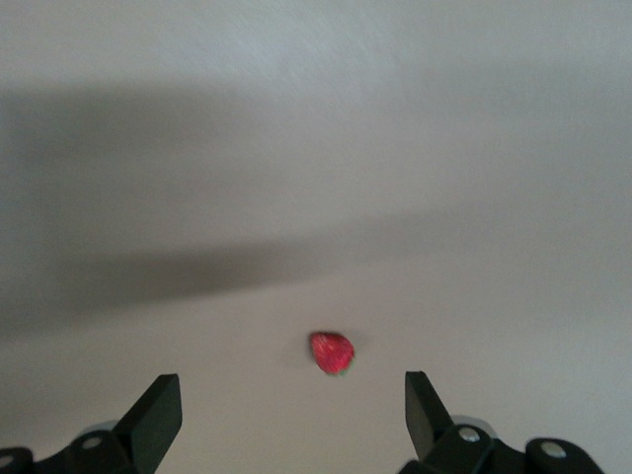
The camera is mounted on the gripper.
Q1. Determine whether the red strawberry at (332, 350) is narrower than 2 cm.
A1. Nope.

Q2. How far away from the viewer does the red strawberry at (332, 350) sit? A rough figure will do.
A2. Around 12 in.

